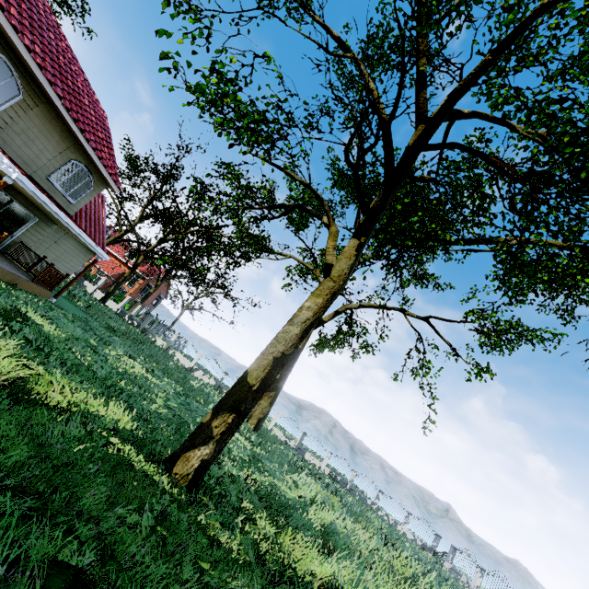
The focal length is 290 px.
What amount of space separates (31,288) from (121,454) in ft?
35.7

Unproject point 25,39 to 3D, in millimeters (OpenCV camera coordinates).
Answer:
(-8634, -8191, 9445)

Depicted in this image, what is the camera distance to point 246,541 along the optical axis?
5246 mm

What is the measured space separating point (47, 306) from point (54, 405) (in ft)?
29.7

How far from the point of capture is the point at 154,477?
5.29 meters

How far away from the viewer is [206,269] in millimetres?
28453

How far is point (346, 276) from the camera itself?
8.48 metres

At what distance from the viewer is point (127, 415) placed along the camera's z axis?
710cm

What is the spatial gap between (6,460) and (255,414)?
18752 mm

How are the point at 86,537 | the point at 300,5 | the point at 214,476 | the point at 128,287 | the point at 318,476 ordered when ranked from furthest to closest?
the point at 128,287 → the point at 318,476 → the point at 300,5 → the point at 214,476 → the point at 86,537

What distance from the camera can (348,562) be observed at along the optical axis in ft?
22.2

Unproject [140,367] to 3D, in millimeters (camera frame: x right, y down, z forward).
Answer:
(-7173, 3404, 13703)

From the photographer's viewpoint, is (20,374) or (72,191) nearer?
(20,374)

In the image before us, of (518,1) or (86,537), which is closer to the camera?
(86,537)

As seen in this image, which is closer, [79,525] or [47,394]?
[79,525]

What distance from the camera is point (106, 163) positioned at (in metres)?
14.9

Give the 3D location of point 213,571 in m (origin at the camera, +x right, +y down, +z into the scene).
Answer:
(-1.12, 3.84, 4.09)

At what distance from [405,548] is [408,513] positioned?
12765 mm

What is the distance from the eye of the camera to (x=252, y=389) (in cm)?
669

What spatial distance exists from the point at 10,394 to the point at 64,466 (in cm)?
171

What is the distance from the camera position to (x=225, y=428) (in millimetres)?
6254

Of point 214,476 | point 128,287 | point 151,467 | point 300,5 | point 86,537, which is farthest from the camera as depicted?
point 128,287

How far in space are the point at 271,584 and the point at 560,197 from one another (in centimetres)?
1167
